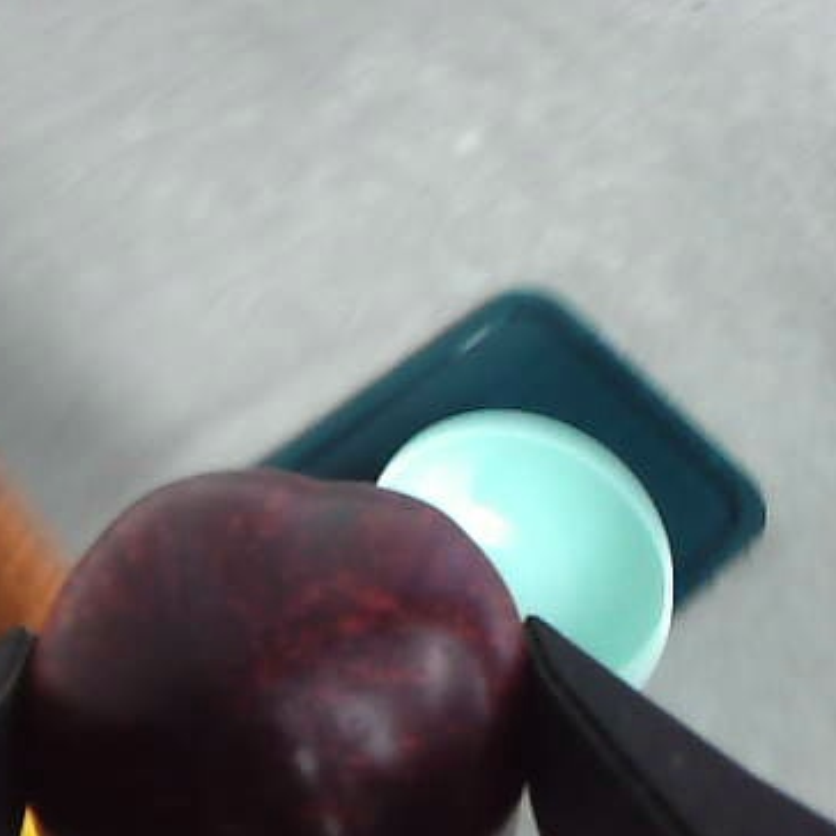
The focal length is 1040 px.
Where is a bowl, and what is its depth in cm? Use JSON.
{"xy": [552, 531], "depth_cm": 44.6}
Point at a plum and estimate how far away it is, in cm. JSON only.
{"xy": [276, 733], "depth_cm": 9.0}
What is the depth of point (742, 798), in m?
0.082
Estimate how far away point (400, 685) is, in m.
0.092
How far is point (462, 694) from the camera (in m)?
0.094
